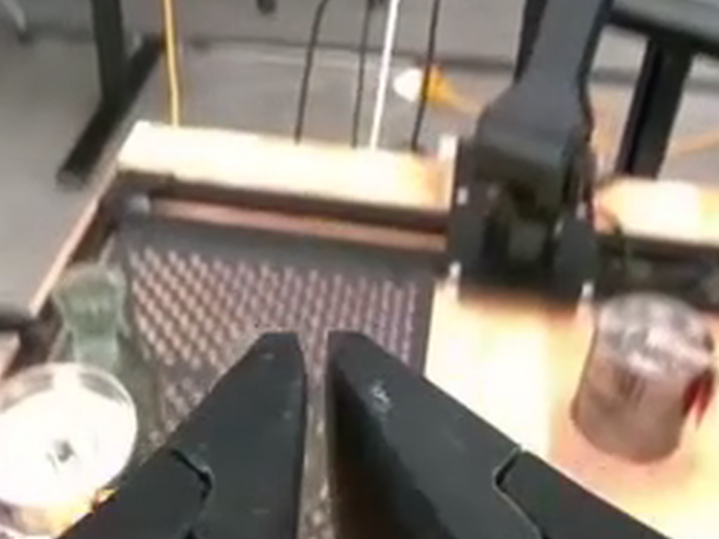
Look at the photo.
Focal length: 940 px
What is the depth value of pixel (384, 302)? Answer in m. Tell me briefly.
Pixel (384, 302) lies at roughly 0.79 m from the camera.
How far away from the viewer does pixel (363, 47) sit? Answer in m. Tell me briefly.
Judging by eye, pixel (363, 47) is 2.79 m from the camera.
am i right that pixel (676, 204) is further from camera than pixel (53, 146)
No.
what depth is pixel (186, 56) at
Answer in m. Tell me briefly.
The z-distance from the camera to pixel (186, 56) is 2.73 m.
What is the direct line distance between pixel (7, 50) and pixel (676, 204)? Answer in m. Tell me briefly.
The 3D distance between pixel (7, 50) and pixel (676, 204) comes to 2.33 m.
